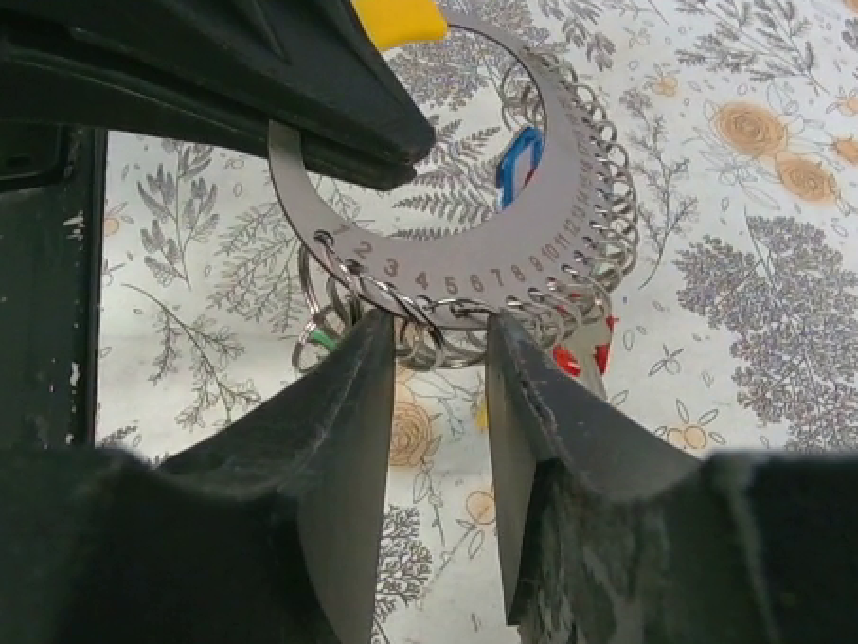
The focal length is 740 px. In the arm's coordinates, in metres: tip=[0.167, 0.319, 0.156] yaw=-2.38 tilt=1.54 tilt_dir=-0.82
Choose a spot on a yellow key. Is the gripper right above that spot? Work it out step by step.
Yellow key: at (400, 16)
Going straight down, the gripper lands at: (439, 330)
Gap right in the image ~ -0.011 m
Gap up in the image ~ 0.096 m
Image right, in the arm's axes = (cos(yaw), sin(yaw)) = (cos(-2.38), sin(-2.38)) = (-0.724, -0.690)
Image up, in the arm's axes = (-sin(yaw), cos(yaw)) = (0.690, -0.724)
Move = gap right * image right + gap up * image up = -0.011 * (-0.724, -0.690) + 0.096 * (0.690, -0.724) = (0.074, -0.062) m
New position = tip + move = (0.167, 0.319) + (0.074, -0.062) = (0.241, 0.257) m
Length of the move = sqrt(0.074**2 + (-0.062)**2) = 0.097 m
Lined up (within 0.02 m)? 0.097 >= 0.02, so no
